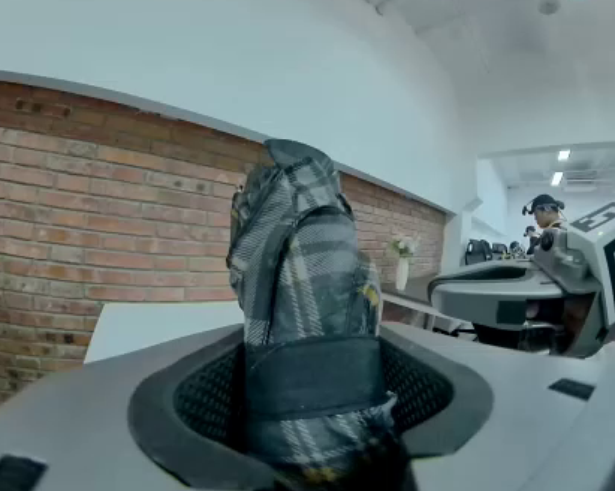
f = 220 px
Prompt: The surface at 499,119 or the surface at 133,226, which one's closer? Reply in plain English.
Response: Between the surface at 133,226 and the surface at 499,119, the one that comes first in depth is the surface at 133,226.

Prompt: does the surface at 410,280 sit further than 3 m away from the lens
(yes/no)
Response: no

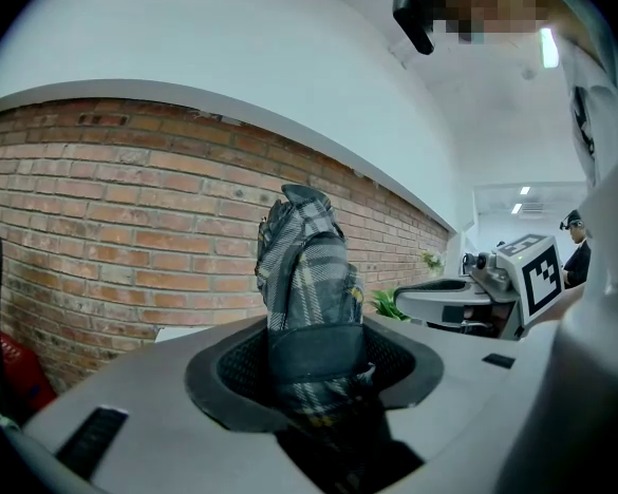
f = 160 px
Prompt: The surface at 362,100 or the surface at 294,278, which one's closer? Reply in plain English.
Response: Between the surface at 294,278 and the surface at 362,100, the one that comes first in depth is the surface at 294,278.

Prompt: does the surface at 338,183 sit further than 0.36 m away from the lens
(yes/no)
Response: yes

